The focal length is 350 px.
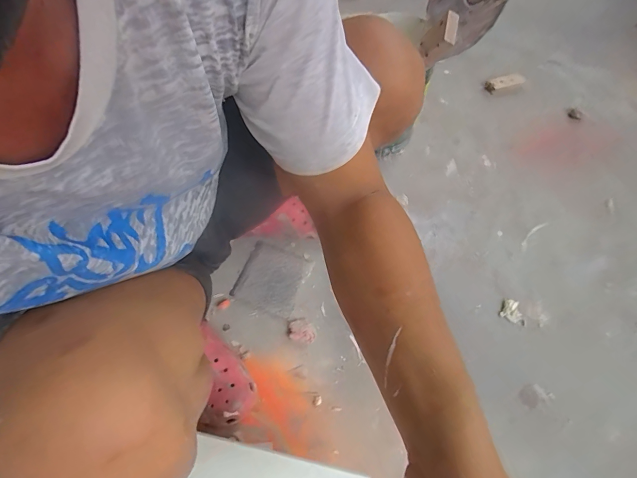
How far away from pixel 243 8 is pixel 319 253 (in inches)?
19.54

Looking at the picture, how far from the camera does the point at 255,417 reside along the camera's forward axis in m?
0.556

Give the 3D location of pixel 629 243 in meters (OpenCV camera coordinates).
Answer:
(0.584, 0.009, 0.667)

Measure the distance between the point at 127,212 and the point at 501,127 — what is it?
2.541 feet

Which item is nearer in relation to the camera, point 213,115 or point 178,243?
point 213,115

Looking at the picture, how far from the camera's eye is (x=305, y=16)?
0.701ft

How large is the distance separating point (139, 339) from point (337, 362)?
39.9 cm

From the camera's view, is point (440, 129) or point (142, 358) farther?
point (440, 129)

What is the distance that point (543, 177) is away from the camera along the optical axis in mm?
705

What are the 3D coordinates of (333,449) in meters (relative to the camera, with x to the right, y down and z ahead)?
(0.022, 0.321, 0.543)

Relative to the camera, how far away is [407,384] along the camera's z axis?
0.220 meters

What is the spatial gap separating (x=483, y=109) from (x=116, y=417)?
0.871m

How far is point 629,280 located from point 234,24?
0.775 meters

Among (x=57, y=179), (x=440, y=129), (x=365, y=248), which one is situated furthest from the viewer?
(x=440, y=129)

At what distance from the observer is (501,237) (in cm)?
67.5

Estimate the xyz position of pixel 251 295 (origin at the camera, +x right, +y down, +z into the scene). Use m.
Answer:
(-0.121, 0.103, 0.638)

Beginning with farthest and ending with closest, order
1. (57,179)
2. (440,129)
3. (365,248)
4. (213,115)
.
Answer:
(440,129) > (365,248) > (213,115) > (57,179)

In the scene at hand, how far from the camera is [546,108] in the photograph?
2.641 ft

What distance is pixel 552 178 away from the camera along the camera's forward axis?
70.3cm

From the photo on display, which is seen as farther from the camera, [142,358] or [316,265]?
[316,265]

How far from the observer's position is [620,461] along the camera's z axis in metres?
0.534

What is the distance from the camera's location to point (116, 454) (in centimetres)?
19.2

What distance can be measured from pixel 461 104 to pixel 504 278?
41.0cm
